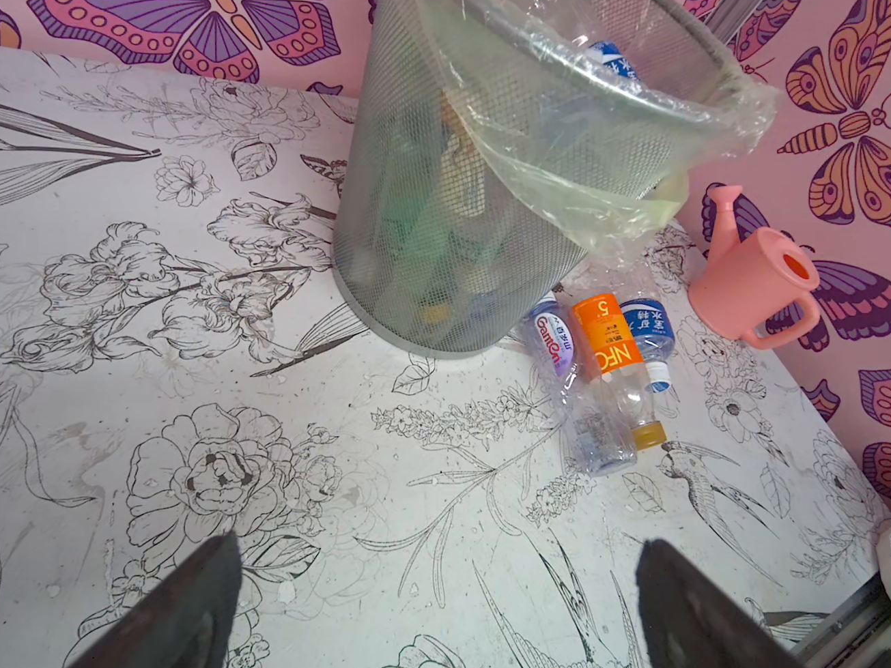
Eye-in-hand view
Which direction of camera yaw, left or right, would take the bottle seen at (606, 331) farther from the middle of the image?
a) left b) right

a

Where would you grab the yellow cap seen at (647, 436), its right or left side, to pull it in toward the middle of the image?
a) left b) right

a

